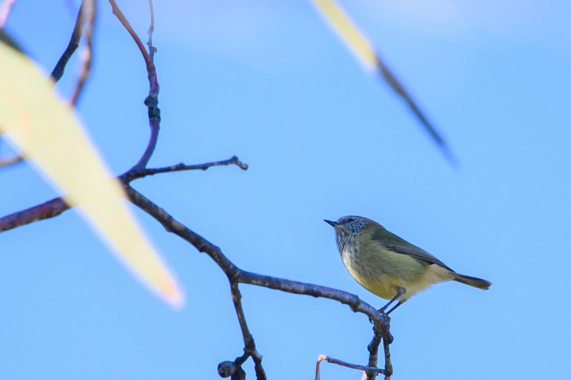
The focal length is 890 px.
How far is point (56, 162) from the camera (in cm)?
38.1
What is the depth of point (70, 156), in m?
0.381
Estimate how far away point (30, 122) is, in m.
0.382
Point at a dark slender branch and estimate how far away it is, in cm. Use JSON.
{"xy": [249, 275], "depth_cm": 49.0}
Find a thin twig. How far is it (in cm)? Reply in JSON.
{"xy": [181, 168], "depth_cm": 49.0}
